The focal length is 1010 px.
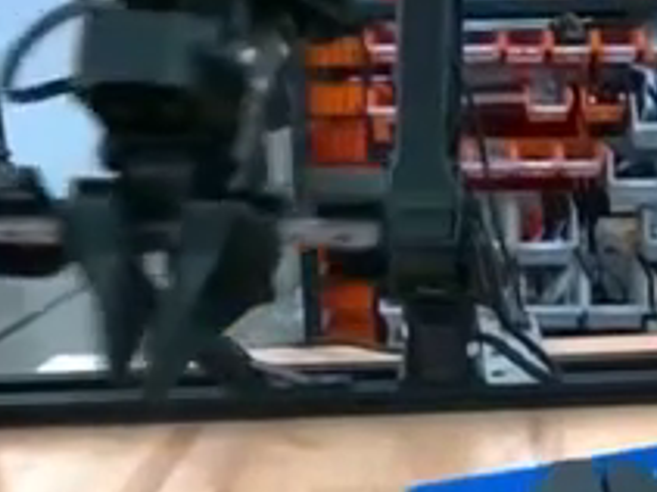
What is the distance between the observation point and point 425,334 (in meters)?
0.734

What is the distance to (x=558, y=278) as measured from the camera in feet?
7.249

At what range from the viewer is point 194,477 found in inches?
25.43

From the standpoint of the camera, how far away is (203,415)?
0.751m

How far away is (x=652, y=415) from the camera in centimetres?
68.4

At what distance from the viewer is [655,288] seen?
2.186 metres

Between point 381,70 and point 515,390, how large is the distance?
1.749 meters

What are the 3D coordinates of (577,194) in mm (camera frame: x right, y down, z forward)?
(542, -112, 2157)

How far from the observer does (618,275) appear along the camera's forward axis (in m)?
2.208

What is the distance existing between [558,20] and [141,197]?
183.2 cm

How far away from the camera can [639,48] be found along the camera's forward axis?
2061 mm

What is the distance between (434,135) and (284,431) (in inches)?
9.06

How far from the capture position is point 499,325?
743mm

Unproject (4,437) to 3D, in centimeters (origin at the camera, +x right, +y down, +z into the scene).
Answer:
(-22.5, 13.7, 75.4)

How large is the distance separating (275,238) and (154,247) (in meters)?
0.049

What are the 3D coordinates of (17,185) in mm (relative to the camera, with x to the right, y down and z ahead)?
(-130, -25, 462)
